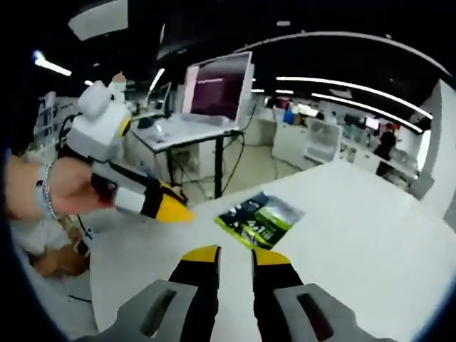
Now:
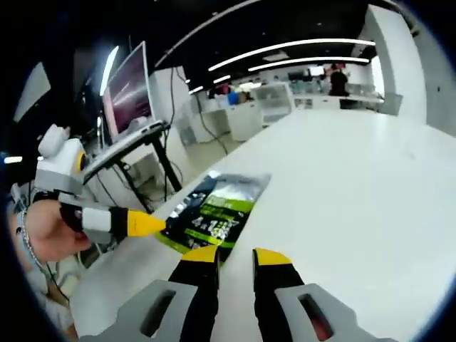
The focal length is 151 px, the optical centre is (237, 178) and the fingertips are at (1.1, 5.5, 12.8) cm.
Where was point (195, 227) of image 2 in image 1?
[249, 226]
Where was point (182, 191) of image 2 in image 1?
[237, 194]
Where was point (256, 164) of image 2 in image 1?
[297, 197]
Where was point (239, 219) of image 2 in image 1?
[277, 234]
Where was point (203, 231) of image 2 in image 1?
[254, 230]
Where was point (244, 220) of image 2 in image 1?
[281, 234]
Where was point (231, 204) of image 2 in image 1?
[275, 220]
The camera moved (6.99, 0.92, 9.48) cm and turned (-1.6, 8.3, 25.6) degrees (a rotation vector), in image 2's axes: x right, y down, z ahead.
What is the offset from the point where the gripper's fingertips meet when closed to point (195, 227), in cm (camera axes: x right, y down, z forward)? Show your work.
Same point in image 1: (249, 226)
Lens distortion: too large to triangulate
Depth by eye ≈ 17.3 cm
Right of the camera ≈ -5.1 cm
Down from the camera ≈ 6.1 cm
Offset = (right, down, depth) − fingertips = (-5.1, 6.1, 17.3) − (1.1, 5.5, 12.8) = (-6.2, 0.6, 4.5) cm
Between the fingers? no
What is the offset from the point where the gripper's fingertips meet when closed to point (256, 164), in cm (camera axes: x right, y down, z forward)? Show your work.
Same point in image 1: (297, 197)
Lens distortion: too large to triangulate
Depth by eye ≈ 28.0 cm
Right of the camera ≈ 3.6 cm
Down from the camera ≈ -2.4 cm
Offset = (right, down, depth) − fingertips = (3.6, -2.4, 28.0) − (1.1, 5.5, 12.8) = (2.5, -7.9, 15.2) cm
Between the fingers? no
